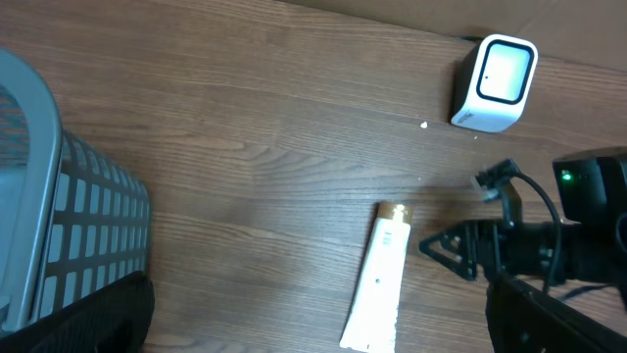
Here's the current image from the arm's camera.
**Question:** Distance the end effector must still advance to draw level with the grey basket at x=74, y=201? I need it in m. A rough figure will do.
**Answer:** Roughly 0.14m

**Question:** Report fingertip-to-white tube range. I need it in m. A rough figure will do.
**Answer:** Roughly 0.41m

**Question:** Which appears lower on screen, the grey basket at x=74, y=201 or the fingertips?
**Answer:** The fingertips

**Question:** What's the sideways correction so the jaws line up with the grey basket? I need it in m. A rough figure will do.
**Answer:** Left: 0.18m

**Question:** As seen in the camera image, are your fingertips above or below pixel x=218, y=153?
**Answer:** Below

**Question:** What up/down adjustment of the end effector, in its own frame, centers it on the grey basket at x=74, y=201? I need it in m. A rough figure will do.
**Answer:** Down: 0.05m

